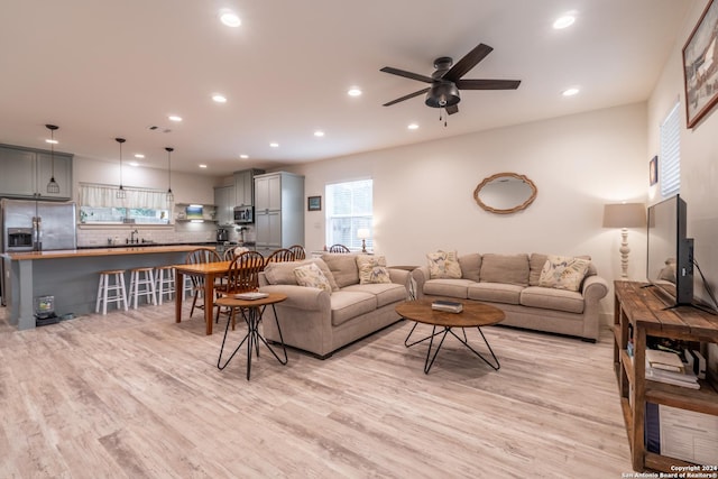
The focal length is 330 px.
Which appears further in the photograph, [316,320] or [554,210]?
[554,210]

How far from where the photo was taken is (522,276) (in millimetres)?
4305

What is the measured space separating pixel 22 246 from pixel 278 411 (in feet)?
19.9

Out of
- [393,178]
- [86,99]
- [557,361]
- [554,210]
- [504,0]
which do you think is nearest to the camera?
[504,0]

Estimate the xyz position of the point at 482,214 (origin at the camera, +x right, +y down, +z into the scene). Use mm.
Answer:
(1893, -377, 4969)

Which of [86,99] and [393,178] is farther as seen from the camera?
[393,178]

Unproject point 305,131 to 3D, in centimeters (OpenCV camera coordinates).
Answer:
(-80, -161, 486)

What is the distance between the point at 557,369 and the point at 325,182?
203 inches

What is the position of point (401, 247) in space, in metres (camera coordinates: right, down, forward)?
(0.75, 0.14, 5.80)

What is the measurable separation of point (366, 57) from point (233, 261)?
263 centimetres

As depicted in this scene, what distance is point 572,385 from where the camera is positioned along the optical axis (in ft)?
8.22

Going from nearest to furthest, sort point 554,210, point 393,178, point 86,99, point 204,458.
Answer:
point 204,458 < point 86,99 < point 554,210 < point 393,178

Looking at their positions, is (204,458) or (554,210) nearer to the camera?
(204,458)

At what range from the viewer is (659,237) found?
2236mm

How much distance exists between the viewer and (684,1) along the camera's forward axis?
2.16 meters

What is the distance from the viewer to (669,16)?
2.30 meters

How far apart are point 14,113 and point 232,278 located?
11.3 ft

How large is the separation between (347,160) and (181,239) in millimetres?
4709

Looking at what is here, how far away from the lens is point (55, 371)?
2.79 meters

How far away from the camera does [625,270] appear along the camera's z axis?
385 cm

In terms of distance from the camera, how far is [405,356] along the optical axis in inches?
121

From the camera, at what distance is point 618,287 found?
2500mm

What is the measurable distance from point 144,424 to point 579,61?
4.37 m
